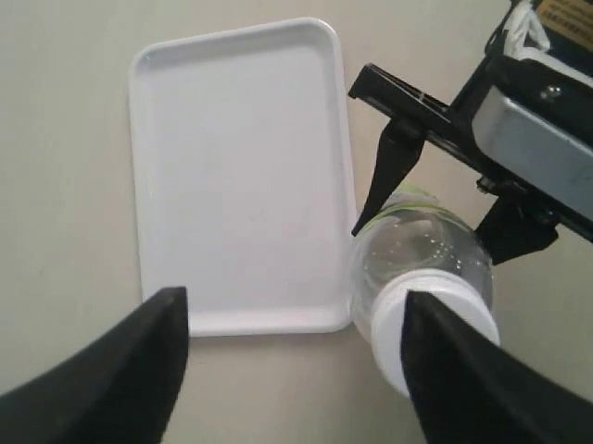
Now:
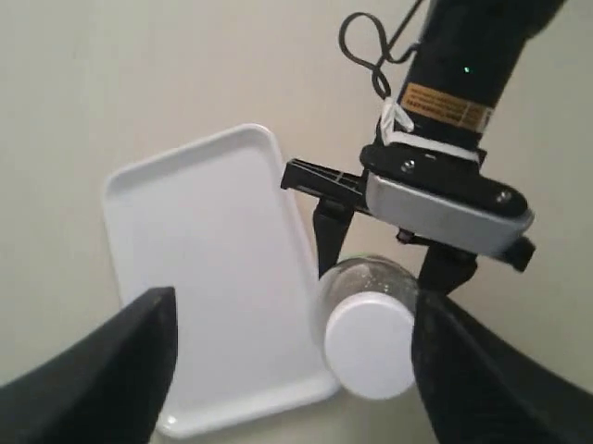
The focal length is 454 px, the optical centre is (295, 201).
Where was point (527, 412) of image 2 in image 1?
on the gripper
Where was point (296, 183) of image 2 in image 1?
[367, 93]
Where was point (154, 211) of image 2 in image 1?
[185, 98]
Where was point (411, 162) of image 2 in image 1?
[557, 88]
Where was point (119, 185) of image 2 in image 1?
[152, 60]
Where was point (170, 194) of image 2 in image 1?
[206, 82]
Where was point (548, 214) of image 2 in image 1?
out of view
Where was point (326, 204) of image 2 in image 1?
[398, 127]
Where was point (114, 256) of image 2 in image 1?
[135, 138]
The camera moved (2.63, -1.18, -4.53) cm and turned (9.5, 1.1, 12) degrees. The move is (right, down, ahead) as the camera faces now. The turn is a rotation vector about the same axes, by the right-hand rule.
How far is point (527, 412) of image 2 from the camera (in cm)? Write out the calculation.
In image 1: it moves with the camera, so can't triangulate
Depth: about 6.8 cm
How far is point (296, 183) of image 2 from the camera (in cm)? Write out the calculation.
In image 1: (367, 93)
Lens distortion: small
Without the rotation = (367, 93) rotated by (-9.5, -1.1, -12) degrees = (341, 159)
Shift in x = 341 - 296 = 45 px
Pixels from centre = 341 - 295 = 46 px
Depth = (focal length * move right - pixels from centre * move ahead) / shift = (454 * 2.63 - 46 * (-4.53)) / 45 = (1194.02 - (-208.38)) / 45 = 1402.4 / 45 = 31.2 cm
